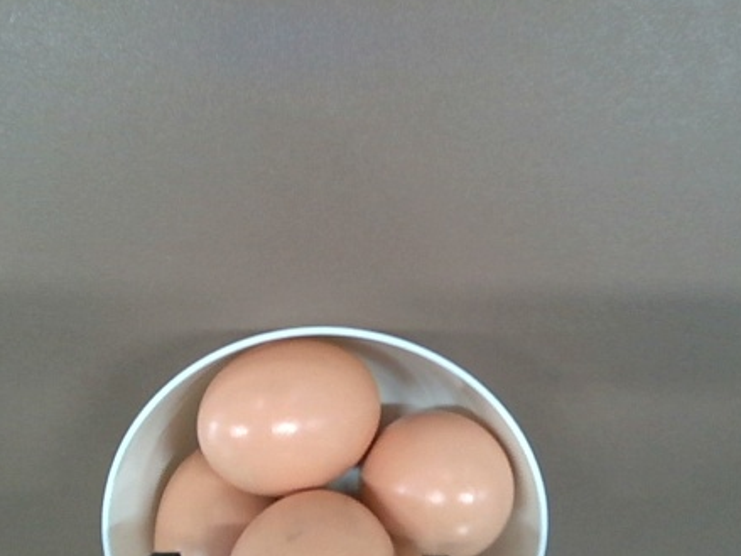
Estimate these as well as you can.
<question>Quick one: is the egg at column 289, row 414 under 2 centimetres wide?</question>
<answer>No.</answer>
<question>How far away from the viewer does the egg at column 289, row 414 sit?</question>
<answer>16.3 centimetres.</answer>
